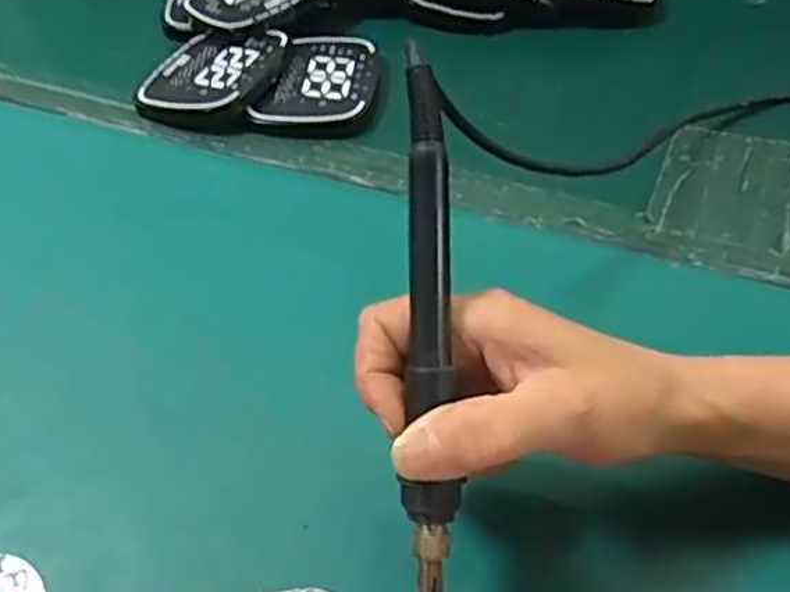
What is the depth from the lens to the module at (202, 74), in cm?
52.6
